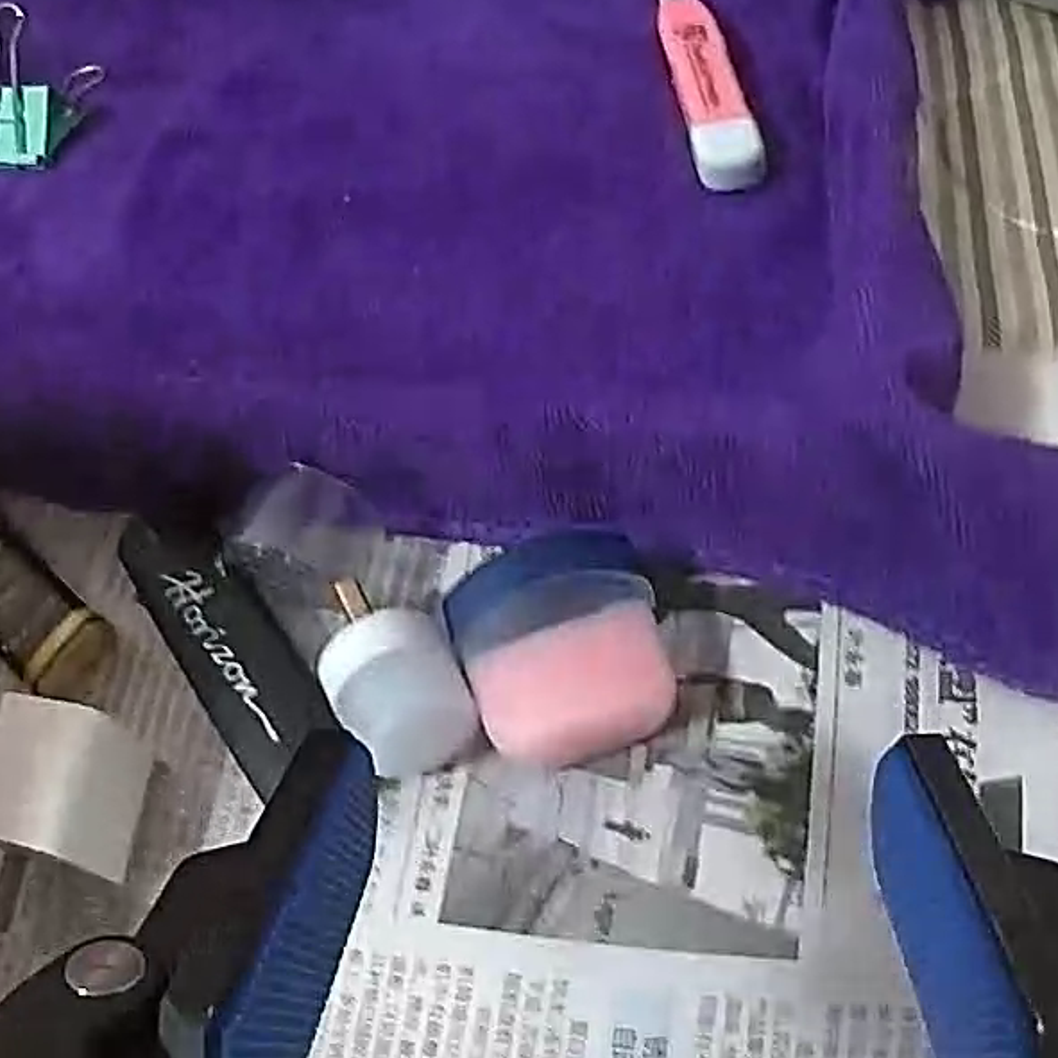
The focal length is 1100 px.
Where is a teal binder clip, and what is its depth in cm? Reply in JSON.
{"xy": [9, 127], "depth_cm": 30.8}
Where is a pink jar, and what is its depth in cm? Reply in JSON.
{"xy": [568, 670], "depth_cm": 18.0}
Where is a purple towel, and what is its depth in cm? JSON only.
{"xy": [387, 258], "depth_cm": 25.8}
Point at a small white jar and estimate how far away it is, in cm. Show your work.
Position in the image: (398, 679)
Opposite edges: (364, 616), (434, 773)
Apparent size = sqrt((434 - 364)^2 + (773 - 616)^2) = 172 px
True size: about 3.0 cm
Distance = focal length * true size / apparent size = 1100 * 3.0 / 172 = 19.2 cm
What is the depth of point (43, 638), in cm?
20.3
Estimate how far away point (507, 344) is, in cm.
23.8
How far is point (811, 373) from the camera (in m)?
0.184
